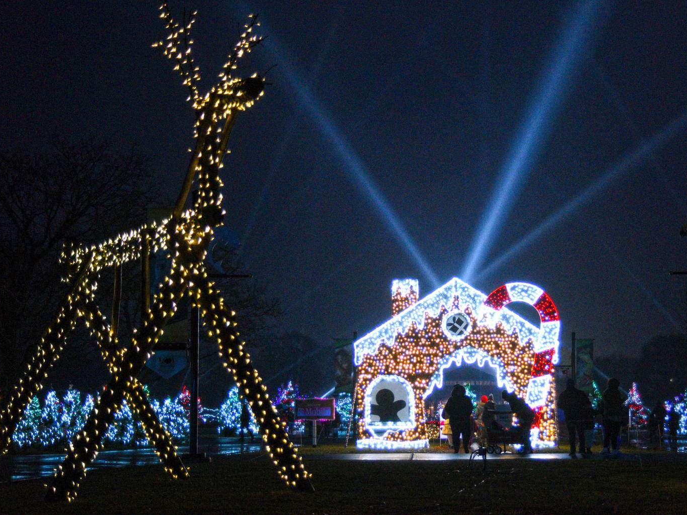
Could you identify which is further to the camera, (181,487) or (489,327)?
(489,327)

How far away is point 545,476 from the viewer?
13.0m

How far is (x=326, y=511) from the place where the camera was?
8.90 meters

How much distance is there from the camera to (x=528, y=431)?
20581mm

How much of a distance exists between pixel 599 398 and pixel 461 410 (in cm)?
1491

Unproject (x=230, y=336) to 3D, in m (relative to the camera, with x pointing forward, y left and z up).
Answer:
(10.80, 1.33, -0.93)

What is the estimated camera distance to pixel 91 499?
10476mm

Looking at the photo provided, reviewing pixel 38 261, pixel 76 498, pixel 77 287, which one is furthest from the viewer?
pixel 38 261

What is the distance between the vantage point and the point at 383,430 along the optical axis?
25.2m

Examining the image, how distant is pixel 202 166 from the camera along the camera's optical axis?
1081 centimetres

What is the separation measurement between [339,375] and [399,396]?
3.57 m

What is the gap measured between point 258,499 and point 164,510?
126cm

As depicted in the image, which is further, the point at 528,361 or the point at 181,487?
the point at 528,361

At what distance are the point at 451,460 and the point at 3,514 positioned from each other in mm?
9917

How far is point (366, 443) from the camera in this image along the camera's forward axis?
24794 mm

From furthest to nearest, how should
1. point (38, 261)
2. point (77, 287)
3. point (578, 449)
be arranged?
point (38, 261) > point (578, 449) > point (77, 287)

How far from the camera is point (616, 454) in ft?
61.0

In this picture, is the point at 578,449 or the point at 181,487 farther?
the point at 578,449

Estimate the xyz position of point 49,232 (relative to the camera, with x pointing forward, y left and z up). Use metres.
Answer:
(28.98, 9.27, 0.80)

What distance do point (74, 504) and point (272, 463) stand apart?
7.05 meters

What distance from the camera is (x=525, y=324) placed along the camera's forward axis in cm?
2449

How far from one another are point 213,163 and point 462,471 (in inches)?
258

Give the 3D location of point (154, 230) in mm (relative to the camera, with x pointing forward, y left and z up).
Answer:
(12195, 2502, 356)
